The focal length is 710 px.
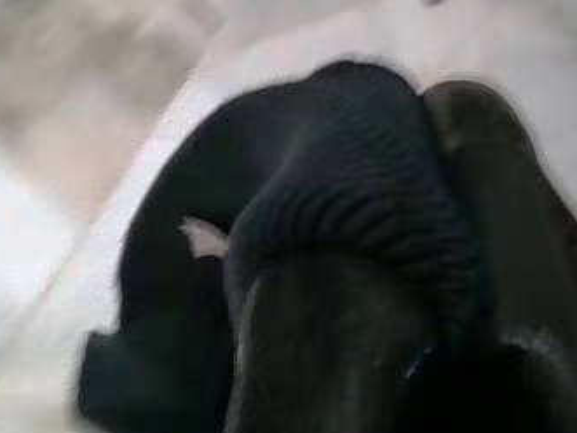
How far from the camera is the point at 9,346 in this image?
0.775 meters

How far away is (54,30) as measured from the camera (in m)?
0.901

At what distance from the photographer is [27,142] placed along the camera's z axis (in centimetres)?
85.4

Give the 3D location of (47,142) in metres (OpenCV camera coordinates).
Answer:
(-0.281, -0.088, 0.852)

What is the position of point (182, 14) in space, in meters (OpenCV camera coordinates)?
(-0.134, -0.256, 0.895)

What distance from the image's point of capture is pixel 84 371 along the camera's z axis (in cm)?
20.3

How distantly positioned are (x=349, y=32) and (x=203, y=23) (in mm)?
186

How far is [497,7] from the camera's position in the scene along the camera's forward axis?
0.863 m

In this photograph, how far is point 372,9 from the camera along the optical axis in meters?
0.874

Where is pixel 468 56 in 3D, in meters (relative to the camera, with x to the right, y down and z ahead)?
(0.221, -0.195, 0.843)

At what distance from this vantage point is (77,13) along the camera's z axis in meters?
0.908

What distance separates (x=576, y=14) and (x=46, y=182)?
676 millimetres

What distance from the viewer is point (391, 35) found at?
0.859m

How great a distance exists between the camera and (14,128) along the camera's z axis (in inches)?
33.92

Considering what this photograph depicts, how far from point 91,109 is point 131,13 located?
0.141 metres
